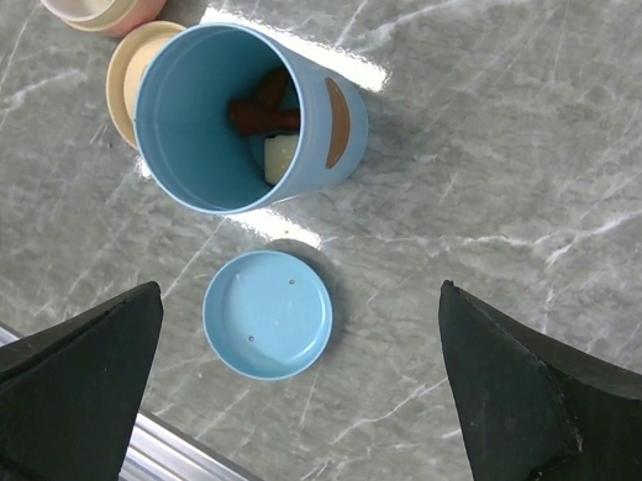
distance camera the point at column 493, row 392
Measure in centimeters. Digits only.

10.3

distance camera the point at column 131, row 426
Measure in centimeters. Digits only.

12.7

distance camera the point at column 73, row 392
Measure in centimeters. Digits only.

9.7

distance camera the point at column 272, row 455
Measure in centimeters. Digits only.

48.2

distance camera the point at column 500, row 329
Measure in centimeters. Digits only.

10.3

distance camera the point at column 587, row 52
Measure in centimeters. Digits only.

33.9

